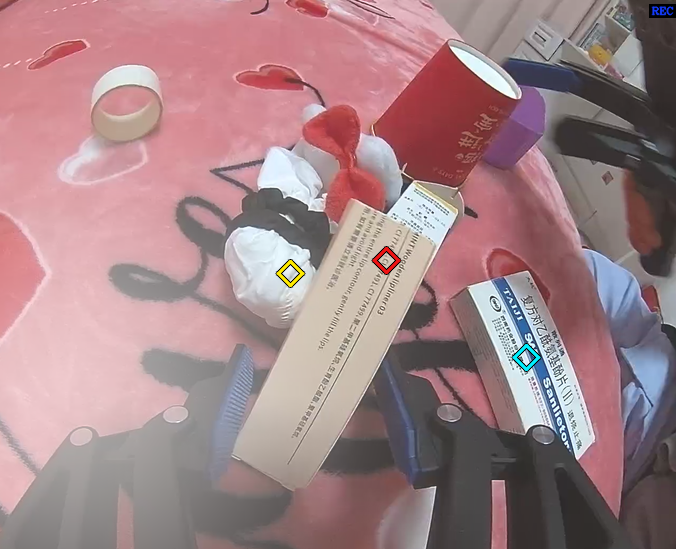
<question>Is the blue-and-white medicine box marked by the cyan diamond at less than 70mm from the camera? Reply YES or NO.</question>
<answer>NO</answer>
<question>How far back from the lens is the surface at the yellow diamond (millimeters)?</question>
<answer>101</answer>
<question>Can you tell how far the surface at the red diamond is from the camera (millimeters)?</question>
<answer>89</answer>
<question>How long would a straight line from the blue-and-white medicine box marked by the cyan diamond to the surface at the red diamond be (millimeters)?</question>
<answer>103</answer>
